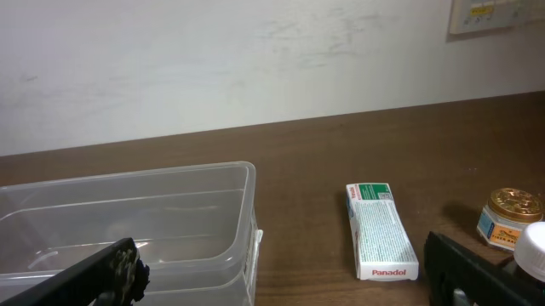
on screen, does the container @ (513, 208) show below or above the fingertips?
Above.

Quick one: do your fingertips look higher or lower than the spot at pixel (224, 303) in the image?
Higher.

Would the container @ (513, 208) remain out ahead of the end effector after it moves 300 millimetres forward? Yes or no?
No.

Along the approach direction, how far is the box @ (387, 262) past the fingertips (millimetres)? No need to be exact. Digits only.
113

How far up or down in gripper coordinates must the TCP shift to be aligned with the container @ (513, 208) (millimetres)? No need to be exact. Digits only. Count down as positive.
80

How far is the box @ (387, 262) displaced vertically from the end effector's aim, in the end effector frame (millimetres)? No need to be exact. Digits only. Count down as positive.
123

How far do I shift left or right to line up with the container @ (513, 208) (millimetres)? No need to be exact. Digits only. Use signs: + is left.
-222

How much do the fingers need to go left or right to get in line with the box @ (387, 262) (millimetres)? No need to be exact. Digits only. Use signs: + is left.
-105

